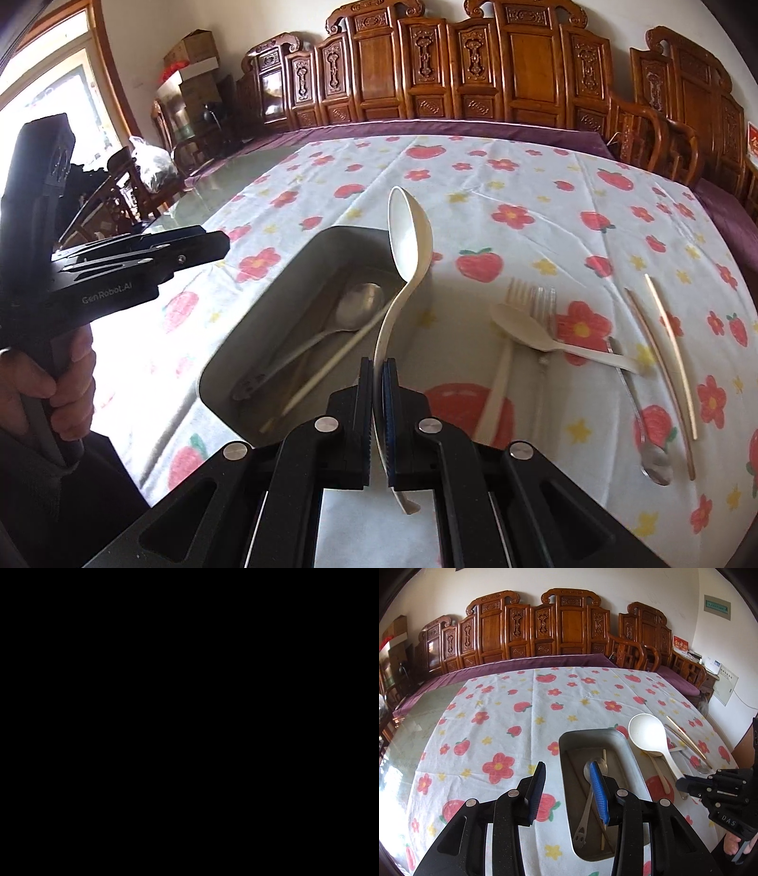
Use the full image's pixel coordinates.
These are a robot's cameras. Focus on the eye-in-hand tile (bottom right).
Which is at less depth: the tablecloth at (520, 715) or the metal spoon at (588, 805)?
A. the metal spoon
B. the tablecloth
A.
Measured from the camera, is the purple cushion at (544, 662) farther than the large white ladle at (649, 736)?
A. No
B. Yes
B.
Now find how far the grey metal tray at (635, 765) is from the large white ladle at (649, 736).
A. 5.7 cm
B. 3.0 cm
A.
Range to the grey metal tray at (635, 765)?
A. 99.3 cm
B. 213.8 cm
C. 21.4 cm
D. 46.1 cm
C.
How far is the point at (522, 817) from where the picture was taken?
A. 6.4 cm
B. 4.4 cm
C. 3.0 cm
A.
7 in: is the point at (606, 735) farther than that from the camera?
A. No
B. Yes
B.
